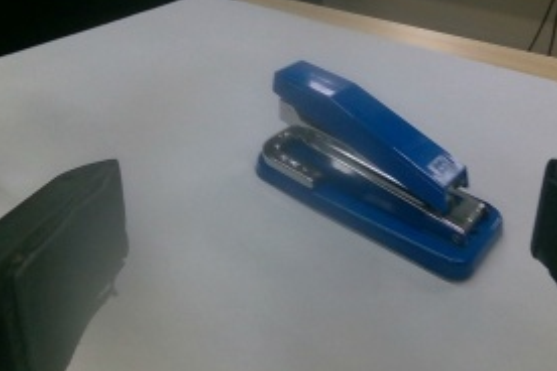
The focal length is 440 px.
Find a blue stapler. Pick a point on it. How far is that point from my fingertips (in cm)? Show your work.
Where the fingertips would meet: at (322, 172), depth ≈ 11.2 cm
Blue stapler: at (352, 162), depth ≈ 22.8 cm
Ahead = object depth - fingertip depth = 22.8 - 11.2 = 11.6 cm
Right of the fingertips ≈ 2.4 cm
Down from the fingertips ≈ 0.2 cm
Straight-line distance = √(ahead² + right² + down²) = √(11.6² + 2.4² + 0.2²) = 11.8 cm
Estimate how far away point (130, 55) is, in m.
0.425
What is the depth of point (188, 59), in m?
0.408
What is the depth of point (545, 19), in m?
1.277
